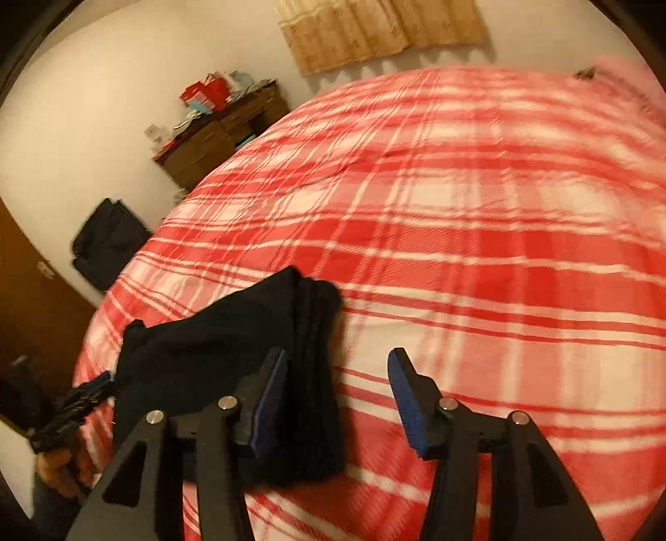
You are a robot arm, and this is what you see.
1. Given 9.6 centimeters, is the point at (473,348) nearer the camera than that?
no
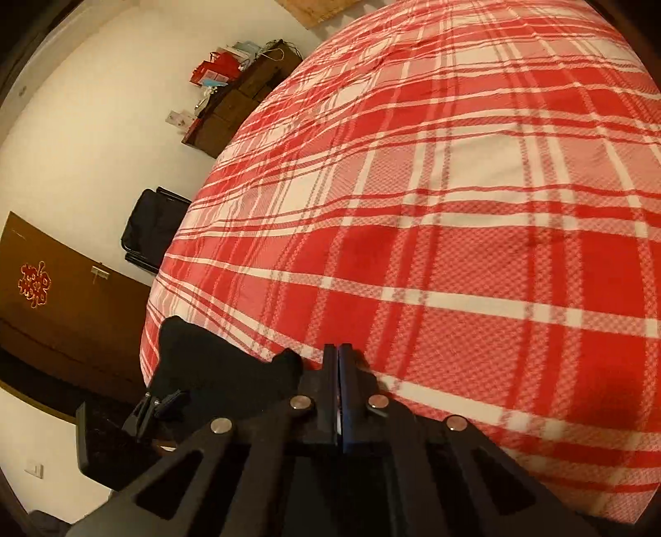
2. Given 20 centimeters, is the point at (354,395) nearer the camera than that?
yes
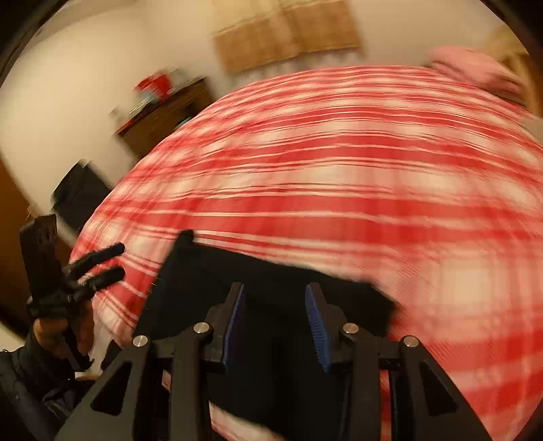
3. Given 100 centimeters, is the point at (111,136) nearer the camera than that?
no
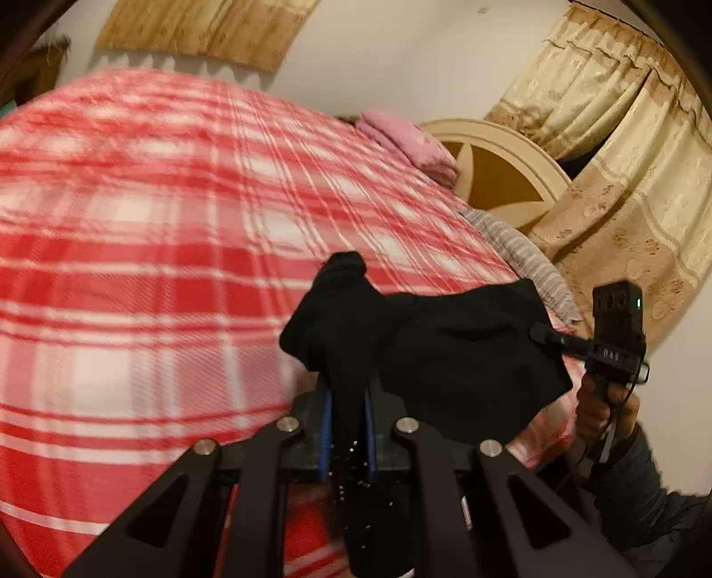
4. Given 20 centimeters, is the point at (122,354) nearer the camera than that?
yes
